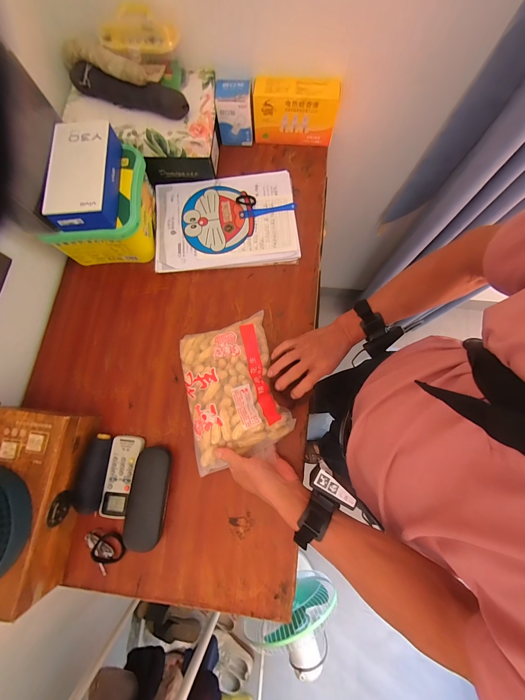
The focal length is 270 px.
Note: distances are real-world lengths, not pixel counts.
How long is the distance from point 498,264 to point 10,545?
70.6 centimetres

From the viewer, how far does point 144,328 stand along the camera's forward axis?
1.792 ft

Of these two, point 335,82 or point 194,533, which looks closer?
point 194,533

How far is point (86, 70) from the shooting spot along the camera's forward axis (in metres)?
0.501

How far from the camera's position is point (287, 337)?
53.1 cm

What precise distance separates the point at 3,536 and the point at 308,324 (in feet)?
1.818

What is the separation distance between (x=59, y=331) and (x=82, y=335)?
56 mm

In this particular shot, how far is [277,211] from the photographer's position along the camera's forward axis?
0.581 meters

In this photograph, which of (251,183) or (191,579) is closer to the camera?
(191,579)

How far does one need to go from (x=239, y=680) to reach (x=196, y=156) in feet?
5.769

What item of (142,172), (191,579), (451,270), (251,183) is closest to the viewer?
(451,270)

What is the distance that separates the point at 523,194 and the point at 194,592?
989mm

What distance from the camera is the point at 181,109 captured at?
0.499 metres

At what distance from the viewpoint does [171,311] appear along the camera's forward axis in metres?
0.557

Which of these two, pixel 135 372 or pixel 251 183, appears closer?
pixel 135 372

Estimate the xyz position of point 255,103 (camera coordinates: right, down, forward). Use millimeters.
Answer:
(-14, -517, 562)

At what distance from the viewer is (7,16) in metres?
0.589

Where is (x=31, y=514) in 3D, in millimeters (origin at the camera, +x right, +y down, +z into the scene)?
(-337, 239, 392)

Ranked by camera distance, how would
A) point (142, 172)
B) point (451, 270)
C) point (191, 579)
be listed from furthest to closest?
point (142, 172) > point (191, 579) > point (451, 270)

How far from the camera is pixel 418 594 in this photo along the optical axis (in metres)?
0.303

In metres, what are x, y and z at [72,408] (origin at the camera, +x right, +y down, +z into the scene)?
(-0.365, 0.112, 0.515)

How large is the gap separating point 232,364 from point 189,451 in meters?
0.180

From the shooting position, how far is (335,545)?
0.351 metres
